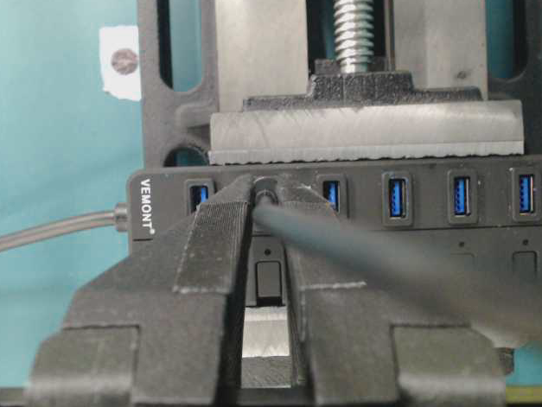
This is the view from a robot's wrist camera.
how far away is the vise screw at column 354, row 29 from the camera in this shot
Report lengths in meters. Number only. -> 0.189
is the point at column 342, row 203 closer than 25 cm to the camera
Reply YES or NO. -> YES
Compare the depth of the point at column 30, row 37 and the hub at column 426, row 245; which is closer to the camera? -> hub at column 426, row 245
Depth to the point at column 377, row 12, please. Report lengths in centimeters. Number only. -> 21.4
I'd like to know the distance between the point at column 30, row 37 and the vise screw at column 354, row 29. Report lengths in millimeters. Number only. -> 133
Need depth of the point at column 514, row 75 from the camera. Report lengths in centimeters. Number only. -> 22.7
